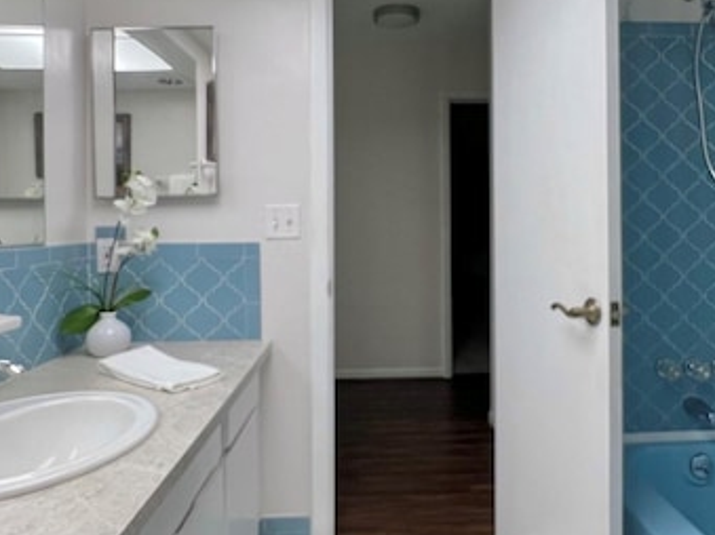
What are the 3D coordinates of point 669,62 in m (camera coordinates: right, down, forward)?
(1.12, -0.74, 1.62)

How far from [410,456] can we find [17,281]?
190cm

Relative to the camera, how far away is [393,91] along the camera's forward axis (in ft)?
11.4

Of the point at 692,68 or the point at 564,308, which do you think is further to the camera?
the point at 692,68

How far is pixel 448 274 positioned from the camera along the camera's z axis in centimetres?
365

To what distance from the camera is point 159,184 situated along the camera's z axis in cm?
168

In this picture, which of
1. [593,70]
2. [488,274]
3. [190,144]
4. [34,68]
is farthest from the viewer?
[488,274]

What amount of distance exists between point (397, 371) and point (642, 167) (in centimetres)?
247

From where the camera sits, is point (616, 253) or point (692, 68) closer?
point (616, 253)

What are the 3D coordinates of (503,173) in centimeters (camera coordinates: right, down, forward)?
(49, -32, 158)

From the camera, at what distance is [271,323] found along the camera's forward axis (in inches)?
69.5

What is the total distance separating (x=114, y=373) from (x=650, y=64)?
1.98 metres

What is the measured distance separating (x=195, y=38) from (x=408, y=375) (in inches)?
110

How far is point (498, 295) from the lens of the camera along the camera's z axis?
1670 mm

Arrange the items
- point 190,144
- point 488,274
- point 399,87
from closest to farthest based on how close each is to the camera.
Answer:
point 190,144
point 399,87
point 488,274

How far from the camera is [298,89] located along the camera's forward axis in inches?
65.8

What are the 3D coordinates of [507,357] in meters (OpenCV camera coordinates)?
(0.50, 0.28, 1.63)

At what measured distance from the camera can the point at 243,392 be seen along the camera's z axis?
4.91ft

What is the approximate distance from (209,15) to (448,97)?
2183mm

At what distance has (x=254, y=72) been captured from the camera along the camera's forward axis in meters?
1.67

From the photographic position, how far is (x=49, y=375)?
140cm

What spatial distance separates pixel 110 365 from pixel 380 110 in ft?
8.82

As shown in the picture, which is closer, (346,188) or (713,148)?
(713,148)
